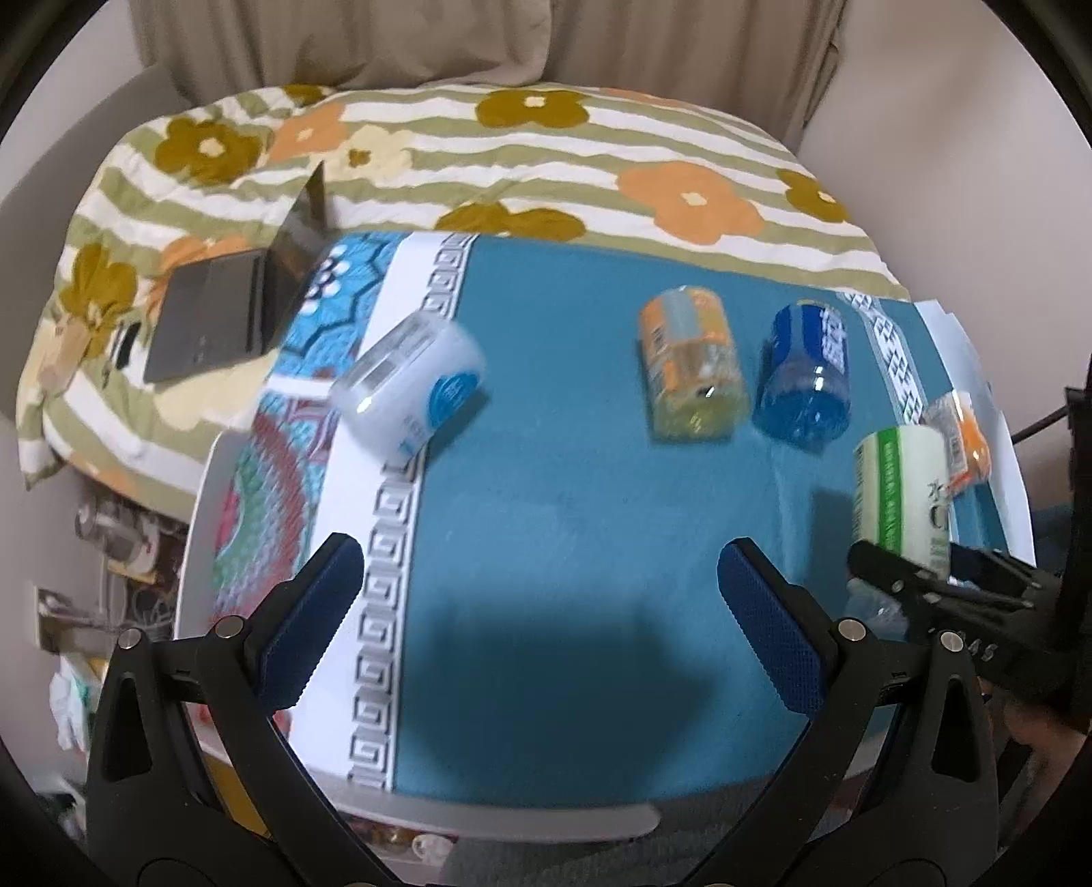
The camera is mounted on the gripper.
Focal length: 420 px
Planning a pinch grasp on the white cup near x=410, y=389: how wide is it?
Around 81 mm, I'd say.
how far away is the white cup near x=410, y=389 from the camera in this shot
202 mm, roughly.
